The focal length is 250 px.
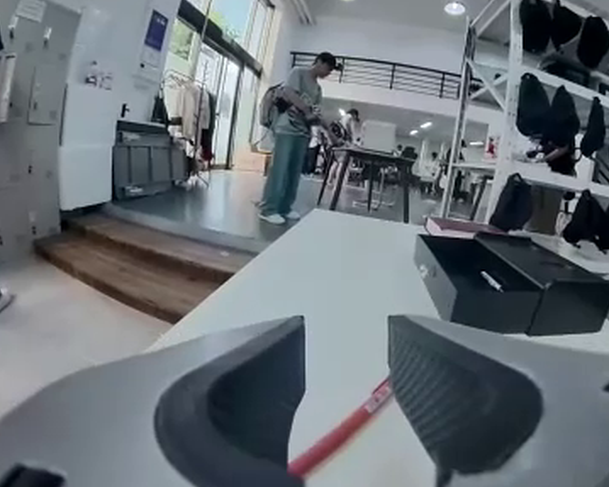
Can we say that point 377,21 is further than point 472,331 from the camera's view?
Yes

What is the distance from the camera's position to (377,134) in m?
1.857

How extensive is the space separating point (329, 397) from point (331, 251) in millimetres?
327

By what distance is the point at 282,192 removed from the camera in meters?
2.276

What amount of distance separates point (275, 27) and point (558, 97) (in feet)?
19.562

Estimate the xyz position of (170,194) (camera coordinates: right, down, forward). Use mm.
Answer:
(-1515, -504, 2745)

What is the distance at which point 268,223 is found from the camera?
2253 millimetres

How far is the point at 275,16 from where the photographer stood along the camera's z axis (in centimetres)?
437.9

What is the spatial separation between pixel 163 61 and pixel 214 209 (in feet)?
6.846

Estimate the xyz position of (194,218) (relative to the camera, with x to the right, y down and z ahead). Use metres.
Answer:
(-0.939, -0.194, 2.139)

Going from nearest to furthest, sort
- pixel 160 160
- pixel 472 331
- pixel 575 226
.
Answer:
pixel 472 331 < pixel 575 226 < pixel 160 160

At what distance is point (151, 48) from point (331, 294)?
11.574ft

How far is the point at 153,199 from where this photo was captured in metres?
2.488

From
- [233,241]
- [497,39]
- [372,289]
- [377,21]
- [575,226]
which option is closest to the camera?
[372,289]

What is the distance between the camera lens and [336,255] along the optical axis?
1.595ft

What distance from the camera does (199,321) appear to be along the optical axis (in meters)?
0.274

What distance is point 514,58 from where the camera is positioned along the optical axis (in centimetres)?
62.3

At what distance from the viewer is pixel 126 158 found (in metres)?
2.195

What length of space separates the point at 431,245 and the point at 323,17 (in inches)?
268.05

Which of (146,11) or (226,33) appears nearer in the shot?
(146,11)

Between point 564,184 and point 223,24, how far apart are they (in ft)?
16.601

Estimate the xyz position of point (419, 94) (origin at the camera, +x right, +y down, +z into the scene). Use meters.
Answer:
(2.628, -3.429, 4.867)

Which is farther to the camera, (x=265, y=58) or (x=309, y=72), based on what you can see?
(x=265, y=58)
